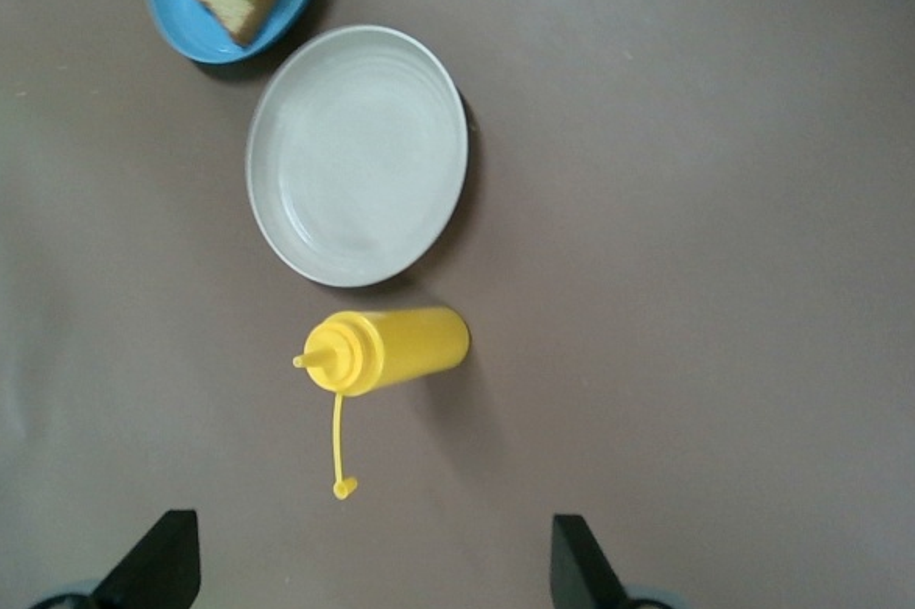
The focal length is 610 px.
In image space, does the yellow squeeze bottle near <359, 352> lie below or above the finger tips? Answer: The yellow squeeze bottle near <359, 352> appears above the finger tips in the frame.
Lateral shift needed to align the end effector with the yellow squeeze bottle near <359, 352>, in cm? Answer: Looks like 1.9 centimeters to the left.
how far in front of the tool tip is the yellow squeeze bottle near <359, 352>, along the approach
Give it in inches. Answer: Roughly 6.1 inches ahead of the tips.
